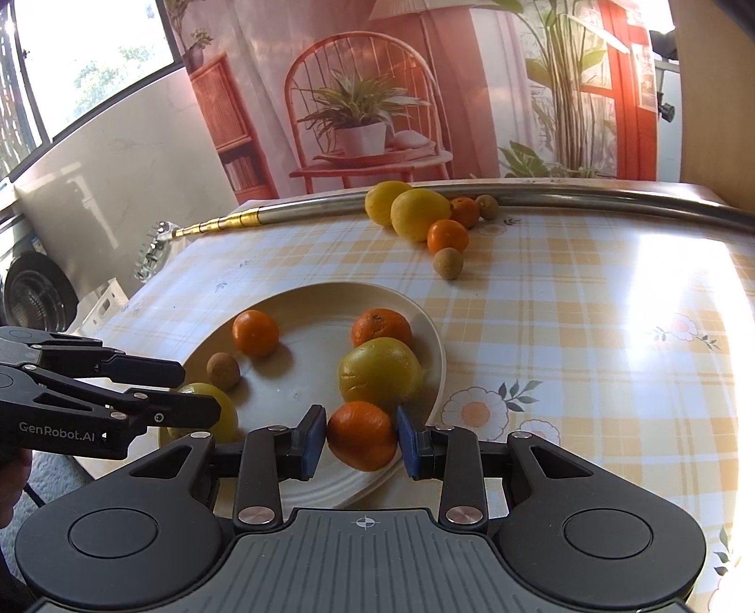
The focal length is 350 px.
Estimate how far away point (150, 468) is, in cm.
6.9
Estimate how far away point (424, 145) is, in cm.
75.2
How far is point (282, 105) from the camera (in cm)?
79.8
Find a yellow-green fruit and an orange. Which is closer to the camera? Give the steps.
Yellow-green fruit: pixel (379, 372), depth: about 17.7 cm
Orange: pixel (362, 435), depth: about 12.2 cm
Compare the depths: 12.2 < 17.7
Closer to the camera: orange
